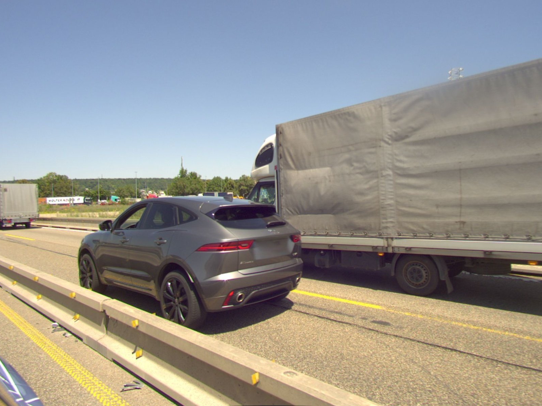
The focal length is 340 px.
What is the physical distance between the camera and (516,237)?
4413mm

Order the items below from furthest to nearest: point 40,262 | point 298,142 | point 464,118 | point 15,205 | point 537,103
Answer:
point 15,205, point 40,262, point 298,142, point 464,118, point 537,103

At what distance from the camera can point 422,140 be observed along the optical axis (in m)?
5.09

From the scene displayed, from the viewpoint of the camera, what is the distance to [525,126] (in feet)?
14.2

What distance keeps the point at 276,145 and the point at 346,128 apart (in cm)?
170

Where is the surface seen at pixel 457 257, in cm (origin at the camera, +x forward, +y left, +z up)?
(499, -277, -79)

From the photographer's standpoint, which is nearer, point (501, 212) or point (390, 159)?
point (501, 212)

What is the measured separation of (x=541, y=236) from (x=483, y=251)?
68 centimetres

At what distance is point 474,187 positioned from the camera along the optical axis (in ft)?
15.5

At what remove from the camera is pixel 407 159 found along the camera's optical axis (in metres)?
5.30

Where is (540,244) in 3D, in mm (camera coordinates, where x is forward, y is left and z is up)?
(4210, -3389, -509)

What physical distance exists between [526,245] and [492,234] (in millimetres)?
383

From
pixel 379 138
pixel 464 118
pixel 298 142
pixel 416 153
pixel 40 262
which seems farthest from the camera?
pixel 40 262

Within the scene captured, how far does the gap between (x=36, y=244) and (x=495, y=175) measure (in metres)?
16.8

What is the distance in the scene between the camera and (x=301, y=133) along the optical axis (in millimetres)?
6829

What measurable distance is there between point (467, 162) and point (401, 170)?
0.90 meters

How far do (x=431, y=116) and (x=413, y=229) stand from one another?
1685 millimetres

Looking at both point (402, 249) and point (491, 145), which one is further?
point (402, 249)

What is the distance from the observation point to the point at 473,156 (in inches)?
185

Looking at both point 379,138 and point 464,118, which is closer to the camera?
point 464,118

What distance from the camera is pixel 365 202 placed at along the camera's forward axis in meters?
5.75

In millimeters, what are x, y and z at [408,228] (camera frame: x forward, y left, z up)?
(5296, -2165, -386)

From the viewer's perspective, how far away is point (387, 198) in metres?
5.48
